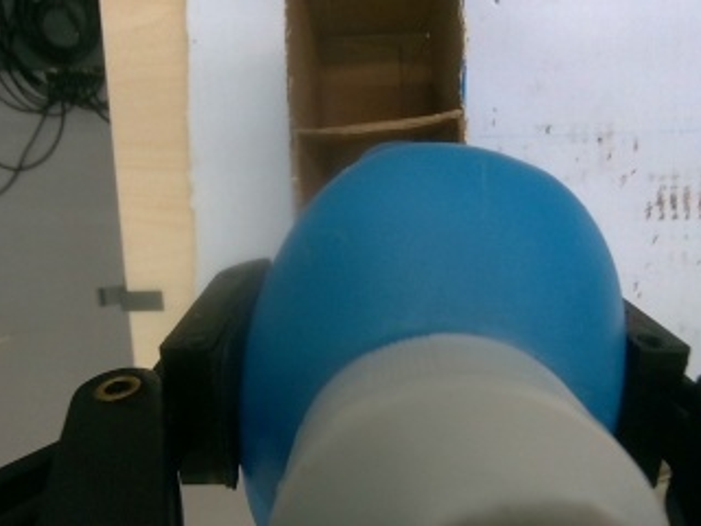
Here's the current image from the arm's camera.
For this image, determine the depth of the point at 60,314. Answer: ~123 cm.
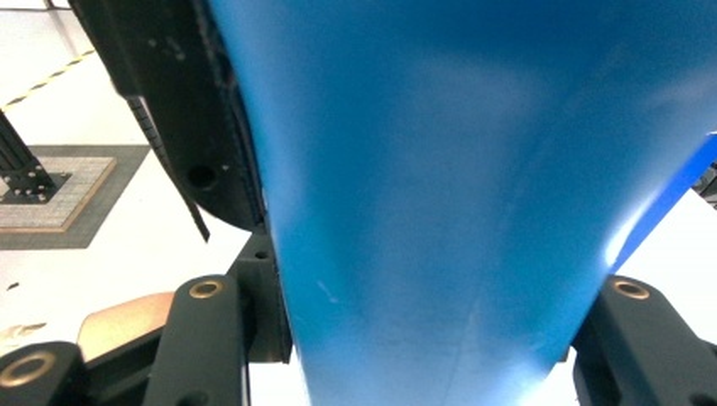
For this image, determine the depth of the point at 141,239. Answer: ~141 cm.
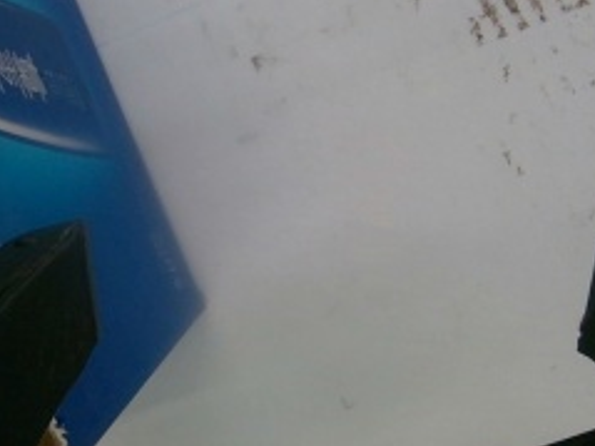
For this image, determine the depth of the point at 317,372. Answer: ~31 cm.
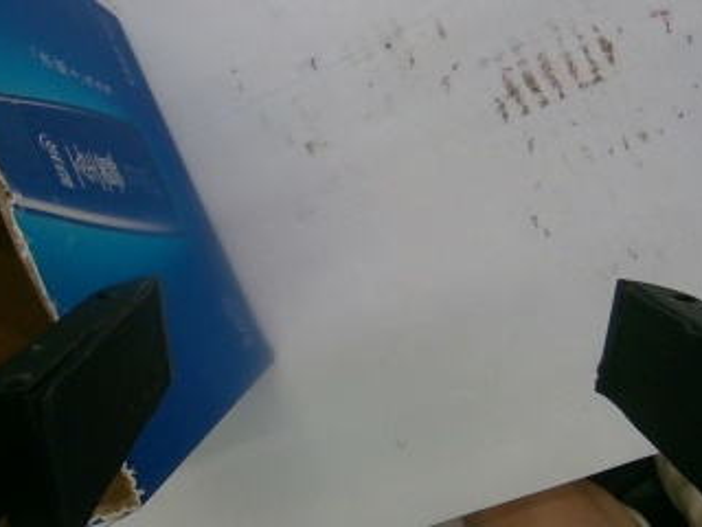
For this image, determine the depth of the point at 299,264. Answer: ~31 cm.
